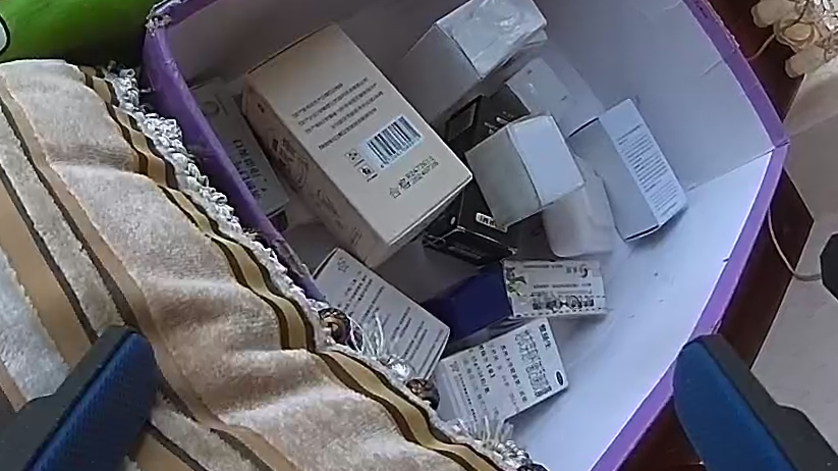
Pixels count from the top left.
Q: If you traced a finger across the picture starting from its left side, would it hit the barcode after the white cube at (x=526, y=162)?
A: No
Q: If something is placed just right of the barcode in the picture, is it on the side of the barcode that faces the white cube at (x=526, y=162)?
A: Yes
